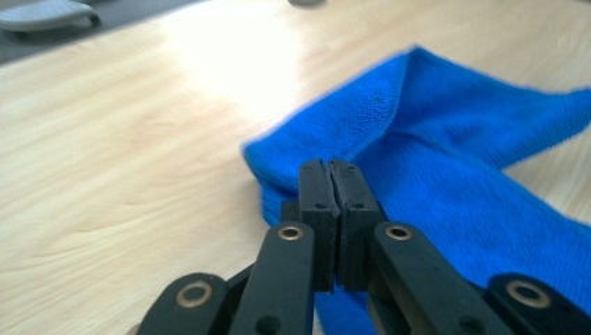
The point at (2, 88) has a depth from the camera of 0.27m.
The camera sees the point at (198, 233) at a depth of 0.18m.
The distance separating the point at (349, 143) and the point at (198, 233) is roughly 0.10m.
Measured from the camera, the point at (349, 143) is 0.18m away.
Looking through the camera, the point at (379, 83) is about 0.18m away.
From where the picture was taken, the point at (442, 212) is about 0.17m away.
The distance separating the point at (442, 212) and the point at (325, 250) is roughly 0.12m.
